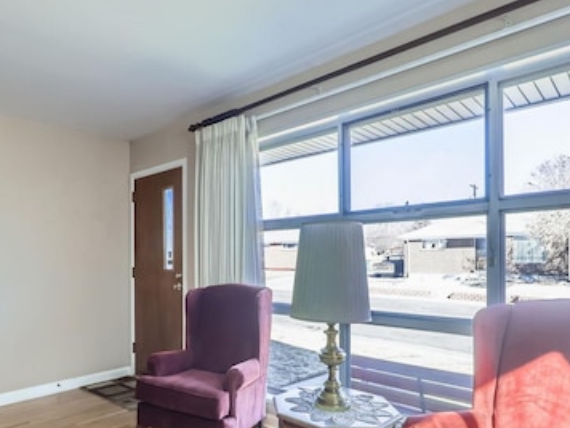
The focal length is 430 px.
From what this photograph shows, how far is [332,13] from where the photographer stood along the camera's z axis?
2.47m

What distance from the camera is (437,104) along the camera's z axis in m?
2.66

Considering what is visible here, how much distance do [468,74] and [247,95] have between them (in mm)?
1586

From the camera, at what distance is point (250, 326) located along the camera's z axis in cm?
268

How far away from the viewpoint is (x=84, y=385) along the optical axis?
3.77m

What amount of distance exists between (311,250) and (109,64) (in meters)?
1.89

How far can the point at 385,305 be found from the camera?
2.72 metres

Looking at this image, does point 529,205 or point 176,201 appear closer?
point 529,205

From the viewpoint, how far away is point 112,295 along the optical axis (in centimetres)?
418

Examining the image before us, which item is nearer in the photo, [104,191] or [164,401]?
[164,401]

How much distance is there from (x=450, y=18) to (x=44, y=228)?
349 centimetres

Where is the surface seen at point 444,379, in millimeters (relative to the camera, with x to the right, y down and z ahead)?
(876, 947, 2479)

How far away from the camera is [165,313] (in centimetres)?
393

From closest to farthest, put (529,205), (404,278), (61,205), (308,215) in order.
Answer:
(529,205)
(404,278)
(308,215)
(61,205)

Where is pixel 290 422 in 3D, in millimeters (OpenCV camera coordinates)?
(17, 951, 1865)

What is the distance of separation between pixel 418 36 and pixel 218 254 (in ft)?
6.32

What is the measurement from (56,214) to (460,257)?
3.39 metres

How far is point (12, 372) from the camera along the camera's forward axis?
3294mm

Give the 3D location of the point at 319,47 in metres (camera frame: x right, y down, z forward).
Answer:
(0.18, -1.00, 2.83)

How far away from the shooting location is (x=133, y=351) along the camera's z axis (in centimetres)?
424

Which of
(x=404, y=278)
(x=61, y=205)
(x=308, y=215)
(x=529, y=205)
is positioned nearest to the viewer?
(x=529, y=205)

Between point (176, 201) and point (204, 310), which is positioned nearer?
point (204, 310)

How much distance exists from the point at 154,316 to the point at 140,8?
2.81 meters
